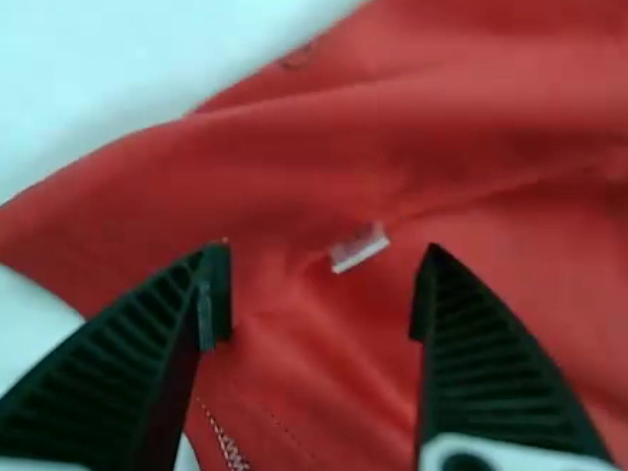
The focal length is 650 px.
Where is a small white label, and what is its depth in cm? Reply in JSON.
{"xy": [350, 253], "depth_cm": 18.1}
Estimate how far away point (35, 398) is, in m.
0.089
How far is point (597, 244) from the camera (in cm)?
18.0
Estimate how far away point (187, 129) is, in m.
0.170
